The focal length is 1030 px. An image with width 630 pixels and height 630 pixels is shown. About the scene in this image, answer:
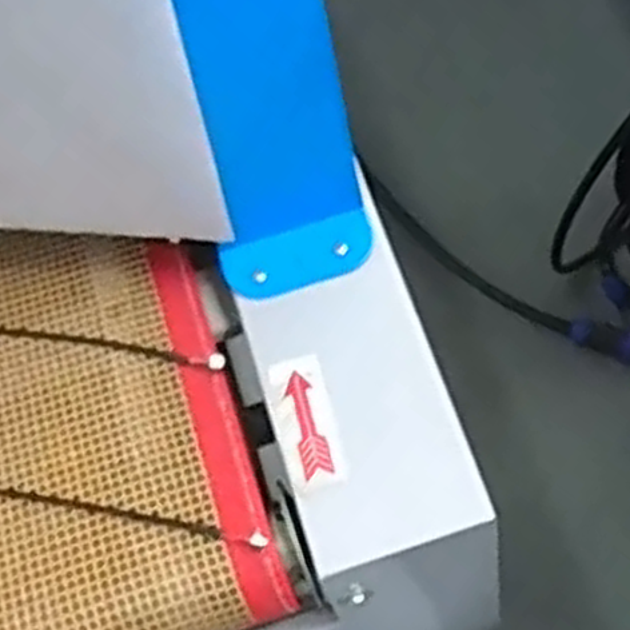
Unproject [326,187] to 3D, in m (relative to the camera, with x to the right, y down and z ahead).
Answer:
(0.007, -0.064, 0.531)

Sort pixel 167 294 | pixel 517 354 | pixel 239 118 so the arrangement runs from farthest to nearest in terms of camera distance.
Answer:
pixel 517 354 → pixel 167 294 → pixel 239 118

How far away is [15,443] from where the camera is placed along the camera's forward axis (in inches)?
21.25

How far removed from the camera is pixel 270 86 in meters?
0.47

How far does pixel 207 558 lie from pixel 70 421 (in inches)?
4.31

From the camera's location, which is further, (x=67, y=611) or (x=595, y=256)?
(x=595, y=256)

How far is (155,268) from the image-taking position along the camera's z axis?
0.56 metres

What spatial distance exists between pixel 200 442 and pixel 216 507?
3.9 cm

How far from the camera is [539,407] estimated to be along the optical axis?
1156 millimetres

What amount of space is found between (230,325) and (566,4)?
3.206 ft

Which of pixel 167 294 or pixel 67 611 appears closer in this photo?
pixel 67 611

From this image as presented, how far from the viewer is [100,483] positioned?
51.7 cm

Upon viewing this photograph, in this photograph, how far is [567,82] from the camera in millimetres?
1323

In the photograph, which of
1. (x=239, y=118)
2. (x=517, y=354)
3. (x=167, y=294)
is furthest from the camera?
(x=517, y=354)

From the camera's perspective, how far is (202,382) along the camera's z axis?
533 mm

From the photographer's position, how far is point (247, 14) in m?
0.43

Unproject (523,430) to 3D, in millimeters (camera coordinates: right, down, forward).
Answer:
(239, 132, 1153)

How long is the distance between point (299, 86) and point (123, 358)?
175mm

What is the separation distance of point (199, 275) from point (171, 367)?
0.202ft

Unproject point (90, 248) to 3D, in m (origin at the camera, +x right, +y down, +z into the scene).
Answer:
(-0.118, -0.034, 0.570)

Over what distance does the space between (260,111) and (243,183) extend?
0.150 feet

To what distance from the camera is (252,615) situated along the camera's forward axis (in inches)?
19.30
